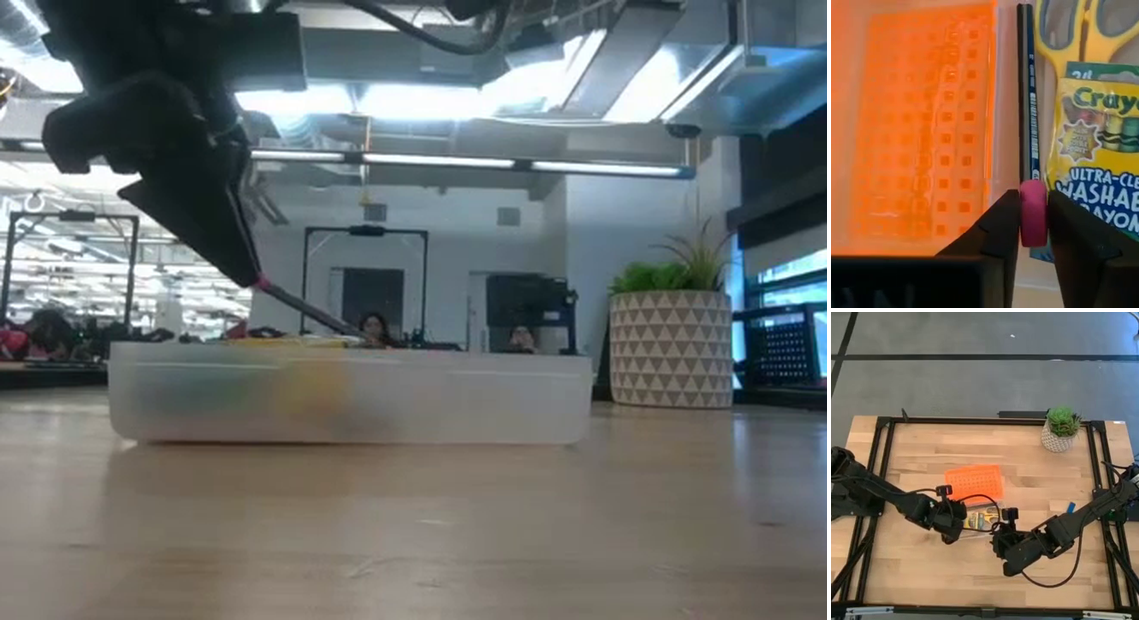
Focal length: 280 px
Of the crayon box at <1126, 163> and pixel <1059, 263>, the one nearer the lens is pixel <1059, 263>.
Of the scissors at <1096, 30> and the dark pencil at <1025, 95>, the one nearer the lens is the dark pencil.
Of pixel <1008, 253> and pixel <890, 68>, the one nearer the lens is pixel <1008, 253>.
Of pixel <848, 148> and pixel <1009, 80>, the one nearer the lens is pixel <1009, 80>.
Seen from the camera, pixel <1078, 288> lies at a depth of 7 cm.
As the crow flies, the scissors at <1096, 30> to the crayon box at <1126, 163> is 10 cm.
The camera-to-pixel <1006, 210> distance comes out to 8 cm.
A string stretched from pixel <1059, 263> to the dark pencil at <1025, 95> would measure 9 cm.
